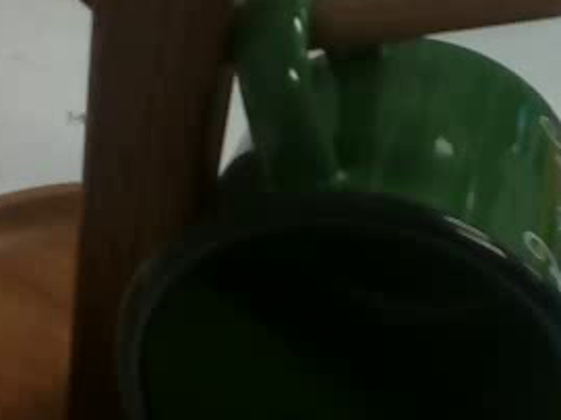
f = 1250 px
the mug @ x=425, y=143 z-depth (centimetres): 22.2
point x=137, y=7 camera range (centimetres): 21.4
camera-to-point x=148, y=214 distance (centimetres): 24.8
